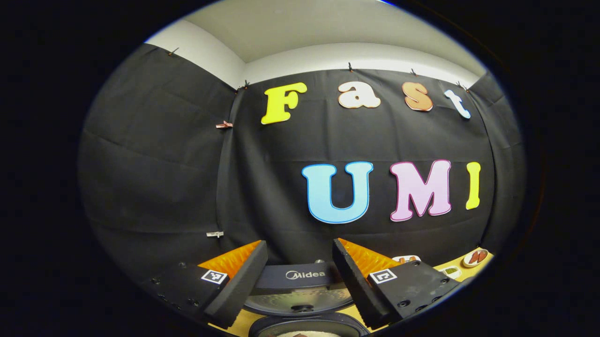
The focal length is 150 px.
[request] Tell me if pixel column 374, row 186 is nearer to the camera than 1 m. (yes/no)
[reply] yes
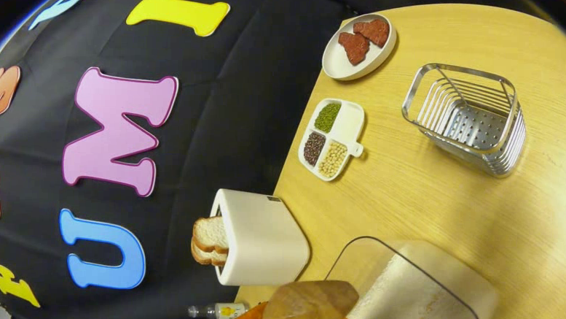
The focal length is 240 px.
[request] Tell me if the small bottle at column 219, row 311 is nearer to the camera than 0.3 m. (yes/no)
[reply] no
